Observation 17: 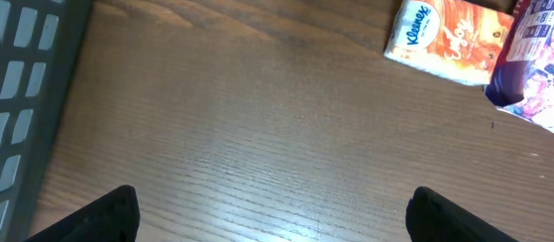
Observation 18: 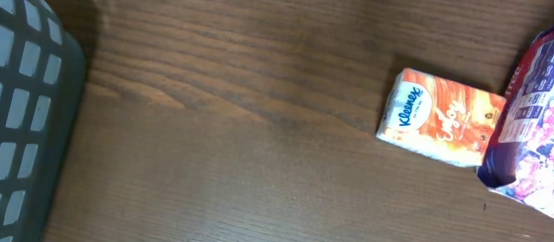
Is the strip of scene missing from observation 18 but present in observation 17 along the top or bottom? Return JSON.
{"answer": "bottom"}
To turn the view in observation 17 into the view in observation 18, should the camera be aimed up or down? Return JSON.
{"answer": "up"}
